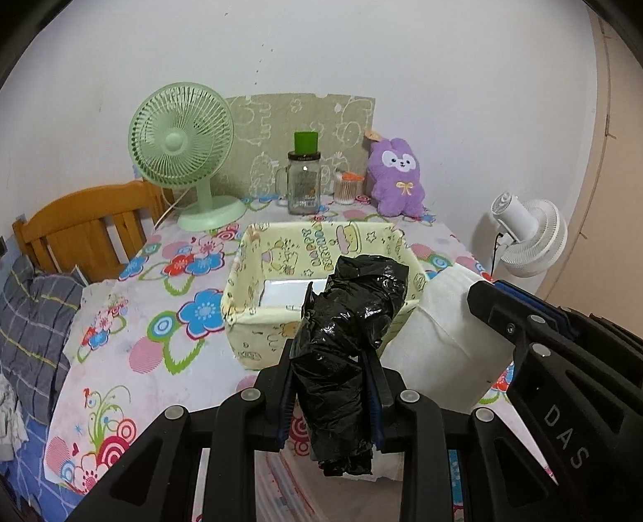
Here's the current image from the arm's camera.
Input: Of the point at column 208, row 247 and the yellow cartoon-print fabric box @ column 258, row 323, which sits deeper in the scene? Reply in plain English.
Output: Of the point at column 208, row 247 and the yellow cartoon-print fabric box @ column 258, row 323, the one farther from the camera is the point at column 208, row 247.
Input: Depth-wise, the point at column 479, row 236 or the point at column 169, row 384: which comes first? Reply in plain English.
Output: Weighing the point at column 479, row 236 against the point at column 169, row 384 for camera distance, the nearer is the point at column 169, row 384.
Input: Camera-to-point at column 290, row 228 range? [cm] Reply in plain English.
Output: The z-distance from the camera to the point at column 290, row 228 is 32.1 cm.
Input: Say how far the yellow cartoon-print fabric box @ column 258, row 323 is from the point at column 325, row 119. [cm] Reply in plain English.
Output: The direct distance between the yellow cartoon-print fabric box @ column 258, row 323 and the point at column 325, row 119 works out to 57.1 cm.
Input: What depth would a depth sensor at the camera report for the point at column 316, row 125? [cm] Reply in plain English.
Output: Looking through the camera, the point at column 316, row 125 is about 59.1 cm away.
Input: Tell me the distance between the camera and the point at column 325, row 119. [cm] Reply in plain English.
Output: The z-distance from the camera to the point at column 325, row 119 is 58.5 cm.
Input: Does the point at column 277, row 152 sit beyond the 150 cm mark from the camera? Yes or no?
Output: No.
